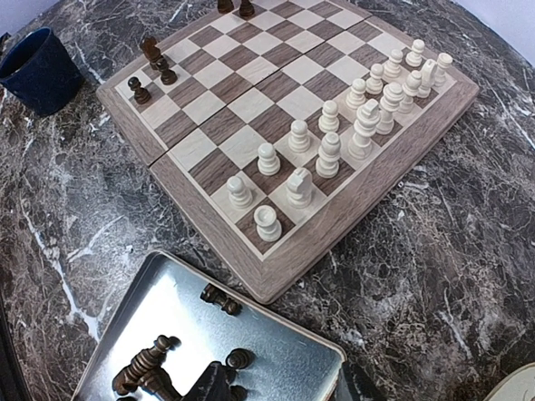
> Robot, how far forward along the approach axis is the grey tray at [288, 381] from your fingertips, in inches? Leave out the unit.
2.7
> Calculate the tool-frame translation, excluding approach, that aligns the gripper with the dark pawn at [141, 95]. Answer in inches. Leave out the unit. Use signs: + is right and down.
-5.2, -3.2
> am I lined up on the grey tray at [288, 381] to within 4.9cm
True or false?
False
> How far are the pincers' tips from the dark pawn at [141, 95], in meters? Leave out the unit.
0.265
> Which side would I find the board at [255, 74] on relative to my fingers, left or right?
left
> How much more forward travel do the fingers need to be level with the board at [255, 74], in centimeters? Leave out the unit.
23.0
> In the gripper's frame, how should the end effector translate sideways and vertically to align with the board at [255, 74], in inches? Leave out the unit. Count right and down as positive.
-1.0, -3.6
